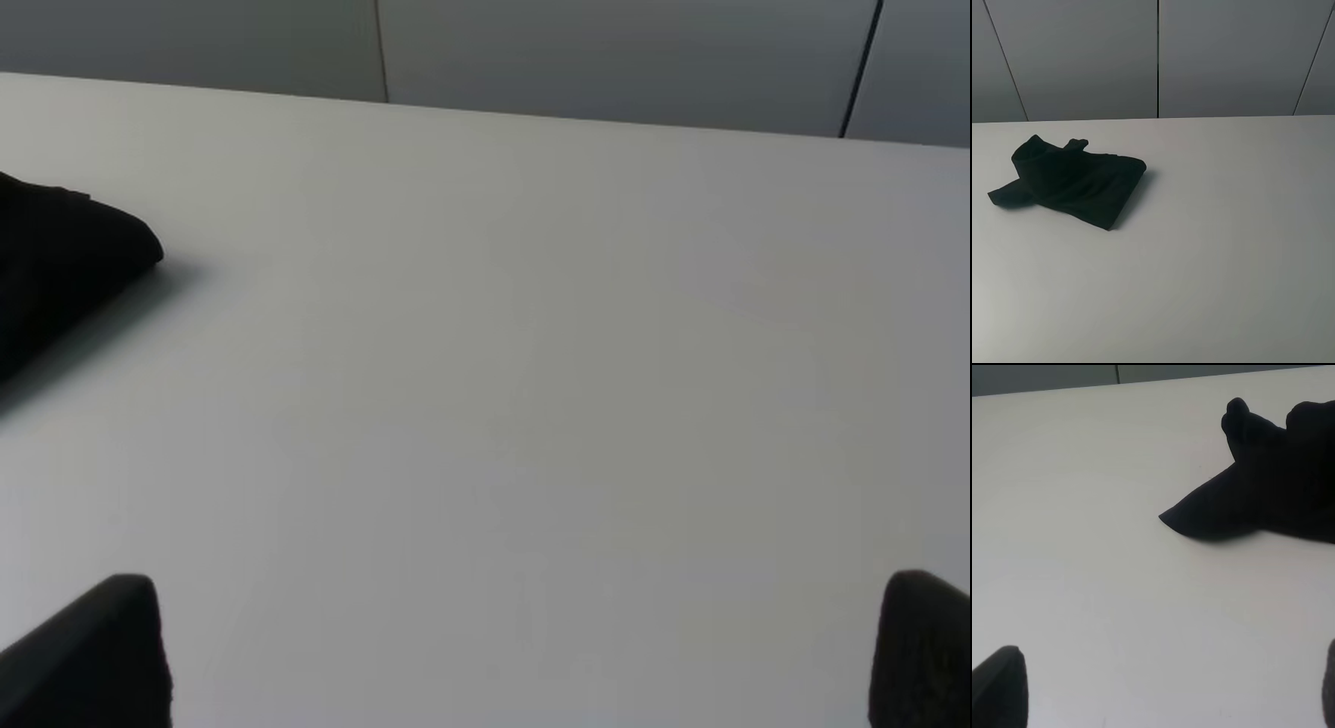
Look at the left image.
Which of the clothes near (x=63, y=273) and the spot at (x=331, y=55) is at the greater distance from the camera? When the clothes near (x=63, y=273) and the spot at (x=331, y=55) are compared by camera distance, the farther is the spot at (x=331, y=55).
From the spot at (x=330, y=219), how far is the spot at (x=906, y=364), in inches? A string stretched from the spot at (x=330, y=219) to the spot at (x=906, y=364) would measure 13.5 in.
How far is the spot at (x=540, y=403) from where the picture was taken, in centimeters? Looking through the camera, the spot at (x=540, y=403) is about 45.7 cm away.
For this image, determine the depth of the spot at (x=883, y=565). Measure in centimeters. The distance between the lens and the spot at (x=883, y=565) is 37.8 cm.
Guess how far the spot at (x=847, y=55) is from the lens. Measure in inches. The estimated depth of the spot at (x=847, y=55) from the camera is 28.1 in.
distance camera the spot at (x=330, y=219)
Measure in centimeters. From the viewpoint of this photo, the spot at (x=330, y=219) is 57.6 cm away.
